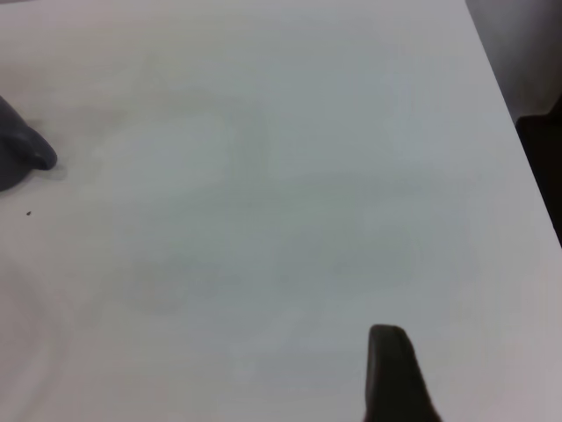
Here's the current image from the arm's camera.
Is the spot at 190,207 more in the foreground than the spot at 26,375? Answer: No
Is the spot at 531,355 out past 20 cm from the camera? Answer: Yes
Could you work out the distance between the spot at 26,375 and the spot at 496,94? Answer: 56.5 cm
